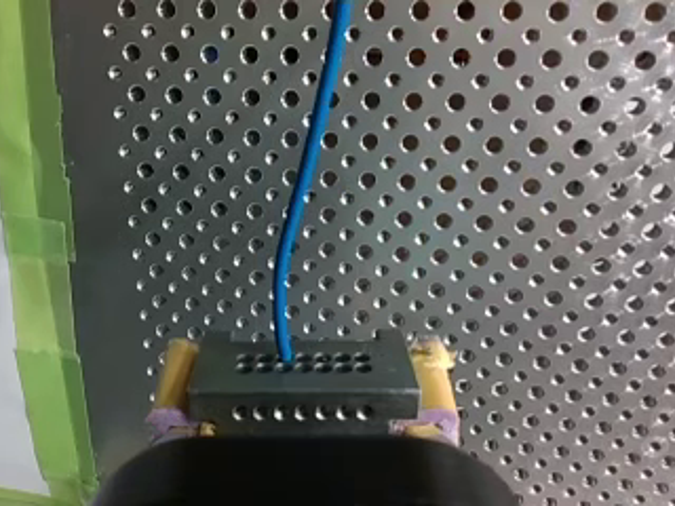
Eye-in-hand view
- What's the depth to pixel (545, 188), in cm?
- about 32 cm
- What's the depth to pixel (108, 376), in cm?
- about 40 cm
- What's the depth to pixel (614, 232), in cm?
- about 33 cm
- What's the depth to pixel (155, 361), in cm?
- about 39 cm
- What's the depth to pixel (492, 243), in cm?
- about 34 cm
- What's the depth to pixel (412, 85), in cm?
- about 30 cm
